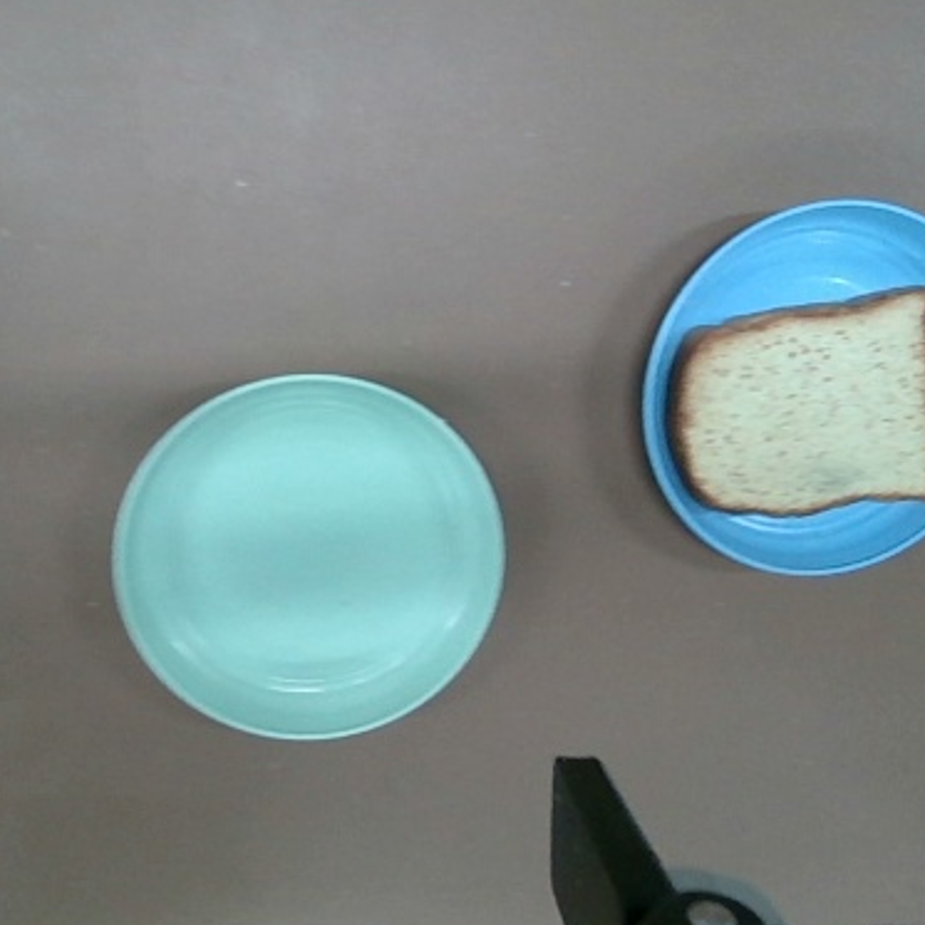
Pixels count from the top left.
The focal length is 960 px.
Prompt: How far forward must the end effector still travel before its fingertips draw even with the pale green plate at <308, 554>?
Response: 34.8 centimetres.

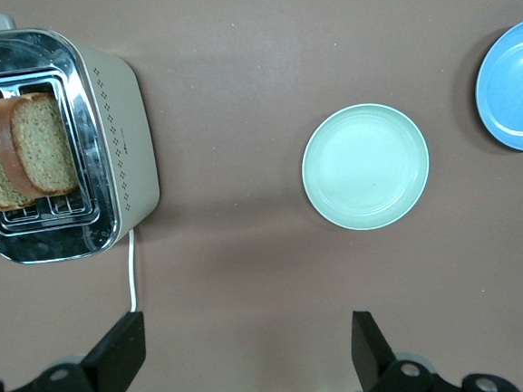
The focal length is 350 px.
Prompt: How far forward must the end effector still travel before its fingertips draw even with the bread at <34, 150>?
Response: 18.6 centimetres.

